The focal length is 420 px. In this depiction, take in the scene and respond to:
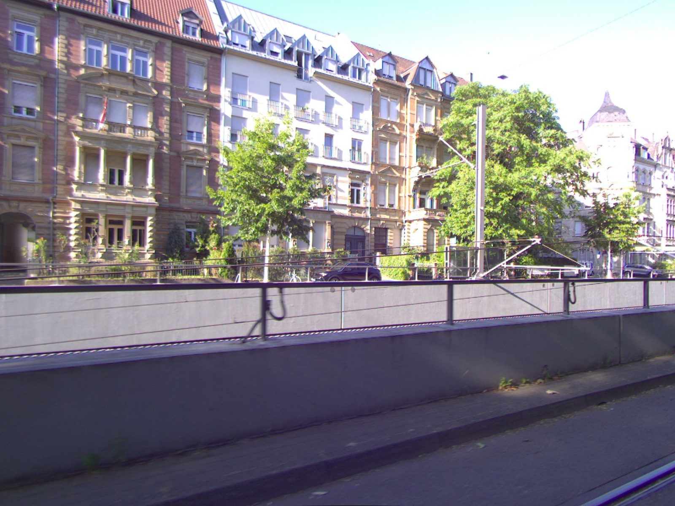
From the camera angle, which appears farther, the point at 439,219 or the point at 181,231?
the point at 439,219

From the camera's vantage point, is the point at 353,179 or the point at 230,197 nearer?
the point at 230,197

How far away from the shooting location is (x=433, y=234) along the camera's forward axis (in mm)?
36005

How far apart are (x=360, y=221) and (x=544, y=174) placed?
47.9 ft

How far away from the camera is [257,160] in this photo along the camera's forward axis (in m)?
21.3

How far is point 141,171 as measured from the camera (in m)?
27.1

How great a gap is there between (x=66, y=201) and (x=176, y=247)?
21.2 feet

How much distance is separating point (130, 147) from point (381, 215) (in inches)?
765

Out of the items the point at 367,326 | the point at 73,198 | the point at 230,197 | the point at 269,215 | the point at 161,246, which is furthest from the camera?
the point at 161,246

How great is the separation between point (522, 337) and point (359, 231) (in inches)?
1212

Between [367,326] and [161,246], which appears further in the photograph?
[161,246]

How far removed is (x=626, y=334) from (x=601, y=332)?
0.59m

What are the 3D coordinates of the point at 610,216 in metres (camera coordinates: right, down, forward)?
(23.64, -2.99, 35.05)

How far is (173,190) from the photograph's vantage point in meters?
28.0

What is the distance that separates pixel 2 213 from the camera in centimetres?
2678

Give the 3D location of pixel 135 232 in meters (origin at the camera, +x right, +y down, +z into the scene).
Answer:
(-15.72, -1.49, 33.03)

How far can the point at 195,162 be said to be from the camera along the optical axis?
2863 cm

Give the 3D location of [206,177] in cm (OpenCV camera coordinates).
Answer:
(-895, -497, 2899)

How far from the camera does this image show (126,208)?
2497 cm

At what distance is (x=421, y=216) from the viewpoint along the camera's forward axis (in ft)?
115

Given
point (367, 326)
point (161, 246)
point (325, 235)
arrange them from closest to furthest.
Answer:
1. point (367, 326)
2. point (161, 246)
3. point (325, 235)

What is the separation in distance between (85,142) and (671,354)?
27403 millimetres

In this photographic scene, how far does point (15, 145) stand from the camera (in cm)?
2423
